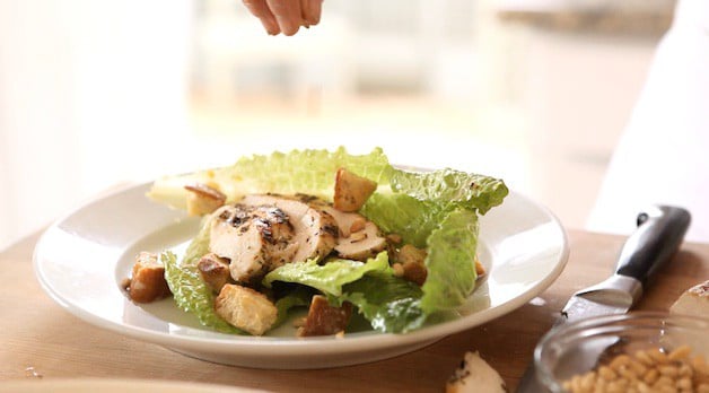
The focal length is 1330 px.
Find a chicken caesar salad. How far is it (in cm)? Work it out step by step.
Location: (318, 242)
Opposite edges: (136, 259), (501, 201)
Size in pixels = √((501 - 136)² + (259 - 201)²) = 370 px
True size ≈ 19.2 cm
Distance from the camera = focal length × true size / size in pixels = 1330 × 19.2 / 370 = 69.0 cm
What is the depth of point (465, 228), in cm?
65.2
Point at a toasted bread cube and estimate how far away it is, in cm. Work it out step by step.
Location: (245, 308)
Opposite edges: (217, 296), (274, 322)
Size in pixels = √((274 - 217)² + (322 - 296)²) = 63 px
True size ≈ 3.1 cm
Distance from the camera = focal length × true size / size in pixels = 1330 × 3.1 / 63 = 65.4 cm
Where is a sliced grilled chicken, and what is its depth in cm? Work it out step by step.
Location: (303, 223)
Opposite edges: (252, 194), (333, 247)
Size in pixels = √((333 - 252)² + (247 - 194)²) = 97 px
True size ≈ 5.1 cm
Distance from the camera = focal length × true size / size in pixels = 1330 × 5.1 / 97 = 69.9 cm
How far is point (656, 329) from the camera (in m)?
0.581
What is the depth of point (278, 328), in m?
0.664
